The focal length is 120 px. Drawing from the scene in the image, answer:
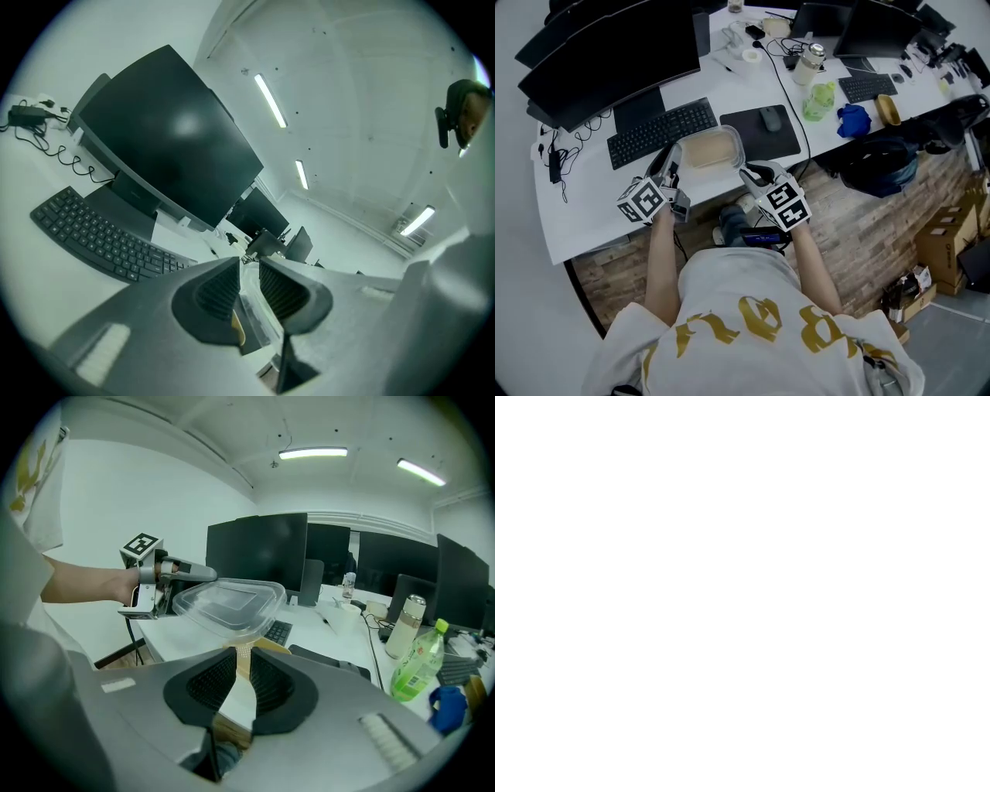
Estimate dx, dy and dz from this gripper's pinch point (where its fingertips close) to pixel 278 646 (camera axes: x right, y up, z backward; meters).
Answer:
(0.088, -0.088, -0.170)

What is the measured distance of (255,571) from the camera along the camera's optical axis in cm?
50.4

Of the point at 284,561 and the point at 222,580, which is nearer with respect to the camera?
the point at 222,580

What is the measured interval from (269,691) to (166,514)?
192.5 cm

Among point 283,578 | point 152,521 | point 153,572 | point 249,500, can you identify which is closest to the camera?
point 153,572

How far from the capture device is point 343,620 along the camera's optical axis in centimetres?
35.3

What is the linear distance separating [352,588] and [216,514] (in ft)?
7.645

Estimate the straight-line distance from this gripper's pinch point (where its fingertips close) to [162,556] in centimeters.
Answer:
20.6

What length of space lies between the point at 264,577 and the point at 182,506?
1788 millimetres

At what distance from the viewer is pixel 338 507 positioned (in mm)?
1820

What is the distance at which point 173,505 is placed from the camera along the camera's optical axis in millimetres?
1245

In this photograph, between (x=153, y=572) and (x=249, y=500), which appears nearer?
(x=153, y=572)

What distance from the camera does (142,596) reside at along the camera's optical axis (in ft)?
0.500

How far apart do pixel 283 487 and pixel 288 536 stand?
3244mm

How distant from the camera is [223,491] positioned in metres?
1.930

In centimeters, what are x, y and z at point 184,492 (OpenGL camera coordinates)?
(-94.2, 148.8, -130.8)

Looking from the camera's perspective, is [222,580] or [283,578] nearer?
[222,580]

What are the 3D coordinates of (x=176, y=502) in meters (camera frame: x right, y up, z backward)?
(-1.003, 1.268, -1.269)

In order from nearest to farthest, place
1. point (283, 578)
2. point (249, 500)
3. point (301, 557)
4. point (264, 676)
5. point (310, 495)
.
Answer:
1. point (264, 676)
2. point (301, 557)
3. point (283, 578)
4. point (310, 495)
5. point (249, 500)

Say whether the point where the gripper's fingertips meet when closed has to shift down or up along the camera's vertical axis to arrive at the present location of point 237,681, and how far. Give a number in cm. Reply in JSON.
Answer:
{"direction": "down", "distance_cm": 15.5}

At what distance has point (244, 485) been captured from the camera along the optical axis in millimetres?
2451

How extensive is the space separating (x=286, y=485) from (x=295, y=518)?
3.209 m

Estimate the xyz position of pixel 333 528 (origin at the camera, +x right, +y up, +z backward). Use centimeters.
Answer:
(49.4, 35.9, -52.9)

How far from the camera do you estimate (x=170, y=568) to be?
18.7 centimetres

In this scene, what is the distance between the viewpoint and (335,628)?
0.376 metres

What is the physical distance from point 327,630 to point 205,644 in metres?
0.453

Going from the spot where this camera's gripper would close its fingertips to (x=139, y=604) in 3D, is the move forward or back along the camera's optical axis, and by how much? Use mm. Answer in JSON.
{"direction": "forward", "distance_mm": 39}
